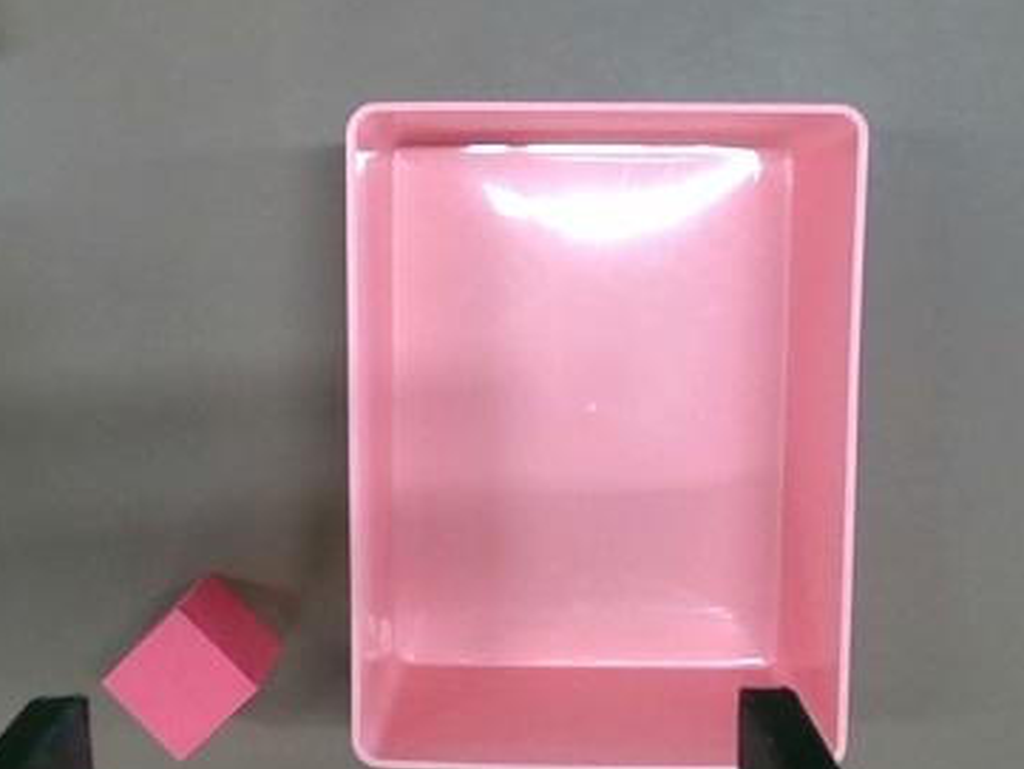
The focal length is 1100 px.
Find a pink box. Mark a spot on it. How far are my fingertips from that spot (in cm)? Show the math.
Where the fingertips would meet: pixel (416, 710), depth ≈ 16.4 cm
Pink box: pixel (208, 654), depth ≈ 57.2 cm
Ahead = object depth - fingertip depth = 57.2 - 16.4 = 40.8 cm
Right of the fingertips ≈ -13.6 cm
Down from the fingertips ≈ 12.0 cm
Total distance = √(ahead² + right² + down²) = √(40.8² + (-13.6)² + 12.0²) = 44.6 cm
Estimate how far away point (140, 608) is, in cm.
63.6
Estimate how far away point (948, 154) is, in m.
0.598
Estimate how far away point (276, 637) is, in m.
0.634
